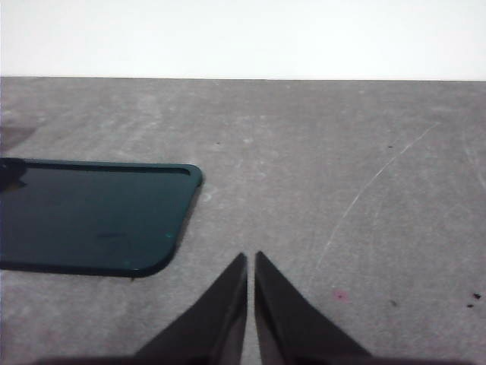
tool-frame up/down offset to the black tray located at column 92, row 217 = down by 78 mm
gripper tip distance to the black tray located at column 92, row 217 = 255 mm
